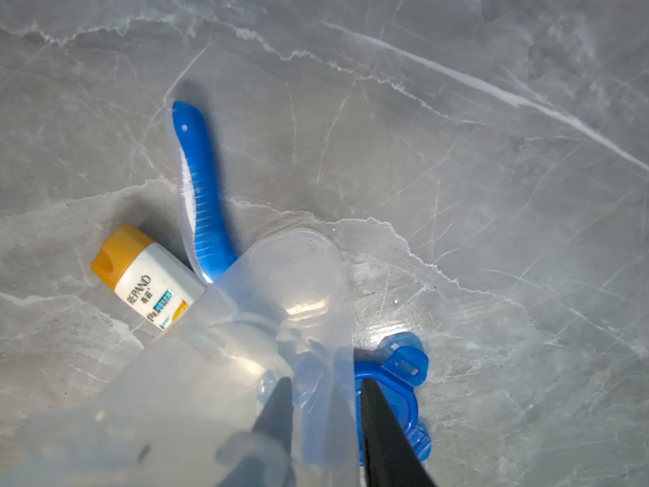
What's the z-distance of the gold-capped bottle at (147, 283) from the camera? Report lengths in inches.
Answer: approximately 6.5 inches
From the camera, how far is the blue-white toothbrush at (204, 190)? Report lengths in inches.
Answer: approximately 6.4 inches
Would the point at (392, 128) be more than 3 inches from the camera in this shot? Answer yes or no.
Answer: yes
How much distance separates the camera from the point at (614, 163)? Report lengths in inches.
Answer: approximately 6.8 inches
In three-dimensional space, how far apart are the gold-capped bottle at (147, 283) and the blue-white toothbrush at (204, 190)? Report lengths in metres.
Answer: approximately 0.063 metres
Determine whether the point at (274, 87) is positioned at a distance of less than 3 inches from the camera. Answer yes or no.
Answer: no
